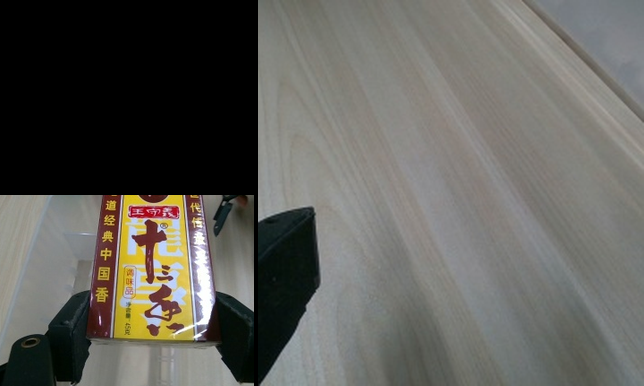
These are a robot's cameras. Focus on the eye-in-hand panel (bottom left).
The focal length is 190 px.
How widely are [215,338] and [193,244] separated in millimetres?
46

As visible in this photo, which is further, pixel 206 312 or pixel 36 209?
pixel 36 209

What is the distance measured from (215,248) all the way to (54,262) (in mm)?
219

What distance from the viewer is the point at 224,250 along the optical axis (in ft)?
0.90

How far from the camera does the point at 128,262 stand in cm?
9.5

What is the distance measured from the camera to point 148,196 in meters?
0.11

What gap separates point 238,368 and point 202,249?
5.5 cm

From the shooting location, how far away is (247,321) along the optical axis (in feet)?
0.22

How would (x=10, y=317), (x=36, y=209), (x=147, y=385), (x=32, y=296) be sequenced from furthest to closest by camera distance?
(x=36, y=209) > (x=147, y=385) > (x=32, y=296) > (x=10, y=317)

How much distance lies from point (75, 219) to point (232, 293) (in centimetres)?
22.4

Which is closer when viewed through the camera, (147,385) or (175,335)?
(175,335)

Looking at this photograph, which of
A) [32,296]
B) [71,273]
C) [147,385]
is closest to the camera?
[32,296]

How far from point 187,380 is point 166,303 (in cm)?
17.1

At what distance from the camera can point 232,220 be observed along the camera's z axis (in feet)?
0.95

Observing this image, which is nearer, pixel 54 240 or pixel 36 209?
pixel 54 240

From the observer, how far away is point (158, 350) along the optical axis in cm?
23.2

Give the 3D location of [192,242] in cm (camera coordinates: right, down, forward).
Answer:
(3.3, -2.4, 9.7)

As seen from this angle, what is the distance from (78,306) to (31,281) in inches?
5.09

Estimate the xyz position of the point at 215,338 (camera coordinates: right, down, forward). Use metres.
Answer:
(0.037, 0.020, 0.081)

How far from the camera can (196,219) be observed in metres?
0.10

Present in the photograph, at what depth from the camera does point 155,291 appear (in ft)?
0.29

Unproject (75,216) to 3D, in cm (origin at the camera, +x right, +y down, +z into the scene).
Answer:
(-6.4, -9.2, 24.4)

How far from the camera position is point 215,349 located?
0.23 meters
